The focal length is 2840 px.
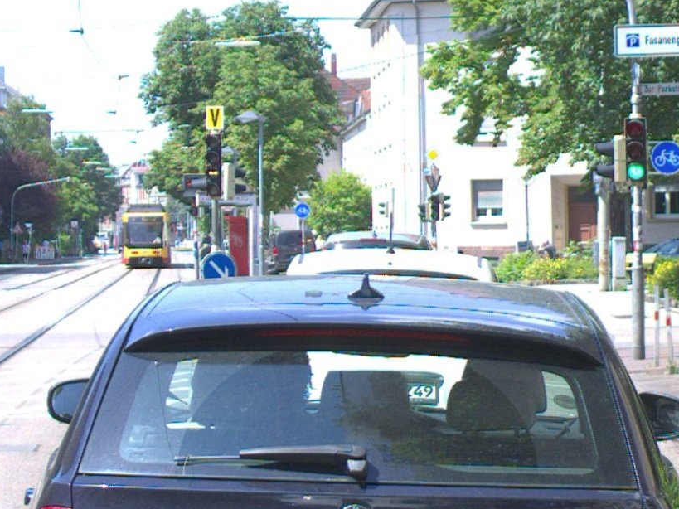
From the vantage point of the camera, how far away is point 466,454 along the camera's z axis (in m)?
7.13

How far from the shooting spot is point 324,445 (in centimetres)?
798

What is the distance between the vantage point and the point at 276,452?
747 centimetres

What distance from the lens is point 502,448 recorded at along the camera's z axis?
6.92m

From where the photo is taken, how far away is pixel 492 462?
777 cm

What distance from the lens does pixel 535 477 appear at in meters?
6.31
